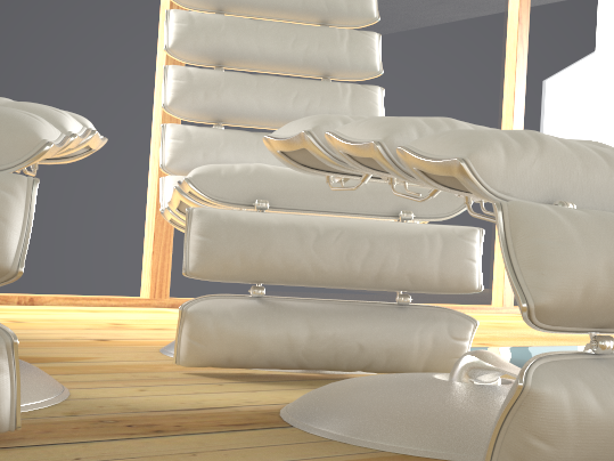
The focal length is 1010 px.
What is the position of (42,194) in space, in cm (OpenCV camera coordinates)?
(-87, -12, 333)

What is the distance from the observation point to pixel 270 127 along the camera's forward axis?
8.29 feet

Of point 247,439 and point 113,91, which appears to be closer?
point 247,439

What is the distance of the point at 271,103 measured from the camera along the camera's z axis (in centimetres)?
247

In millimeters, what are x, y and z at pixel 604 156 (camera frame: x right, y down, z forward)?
(358, -89, 1219)

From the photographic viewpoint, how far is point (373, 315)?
1.87m

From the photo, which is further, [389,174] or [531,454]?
[389,174]

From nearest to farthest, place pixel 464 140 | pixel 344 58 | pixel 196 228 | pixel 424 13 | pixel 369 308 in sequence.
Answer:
pixel 464 140 → pixel 196 228 → pixel 369 308 → pixel 344 58 → pixel 424 13

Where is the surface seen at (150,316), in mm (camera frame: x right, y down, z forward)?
(-486, 268, 3144)

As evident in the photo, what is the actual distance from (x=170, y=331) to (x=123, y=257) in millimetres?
913

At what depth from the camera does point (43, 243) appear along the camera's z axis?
3335 mm

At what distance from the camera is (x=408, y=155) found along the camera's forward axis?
1166 millimetres

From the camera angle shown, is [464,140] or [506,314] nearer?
[464,140]

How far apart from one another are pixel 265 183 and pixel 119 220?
1718 mm

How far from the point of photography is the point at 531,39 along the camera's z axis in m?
4.85

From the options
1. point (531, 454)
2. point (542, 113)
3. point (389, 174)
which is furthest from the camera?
point (542, 113)

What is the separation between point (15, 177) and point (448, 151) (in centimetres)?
48

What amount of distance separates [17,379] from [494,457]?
20.4 inches

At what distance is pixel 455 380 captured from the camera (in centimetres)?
144

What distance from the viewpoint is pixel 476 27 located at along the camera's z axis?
15.1ft

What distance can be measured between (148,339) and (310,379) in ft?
2.21

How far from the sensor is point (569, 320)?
1.04 meters

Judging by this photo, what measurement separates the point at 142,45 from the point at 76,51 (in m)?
0.26
